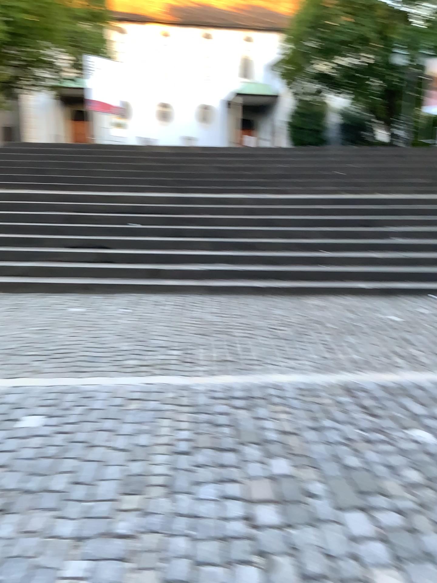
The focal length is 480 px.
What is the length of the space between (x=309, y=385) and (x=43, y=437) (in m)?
1.79

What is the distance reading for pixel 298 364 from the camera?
12.6 ft

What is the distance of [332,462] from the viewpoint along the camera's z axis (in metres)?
2.40

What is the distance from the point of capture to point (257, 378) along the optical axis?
11.7 feet

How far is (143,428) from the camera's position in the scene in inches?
109

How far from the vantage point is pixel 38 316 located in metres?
4.96

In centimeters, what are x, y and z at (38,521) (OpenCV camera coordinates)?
(-71, 94, 193)

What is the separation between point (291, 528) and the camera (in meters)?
1.90

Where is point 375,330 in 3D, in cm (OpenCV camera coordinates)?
(152, 43, 465)

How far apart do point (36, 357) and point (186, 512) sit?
93.7 inches

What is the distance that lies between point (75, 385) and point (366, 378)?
2.10 m

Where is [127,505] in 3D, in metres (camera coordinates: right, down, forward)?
(-0.38, 0.93, 2.04)

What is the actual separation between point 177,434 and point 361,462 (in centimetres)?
98

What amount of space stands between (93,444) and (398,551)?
1.54 m

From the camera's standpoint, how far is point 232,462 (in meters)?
2.38

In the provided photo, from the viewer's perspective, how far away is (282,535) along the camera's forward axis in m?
1.87

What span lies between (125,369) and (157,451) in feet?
4.29

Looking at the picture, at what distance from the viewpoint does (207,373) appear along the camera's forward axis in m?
3.65
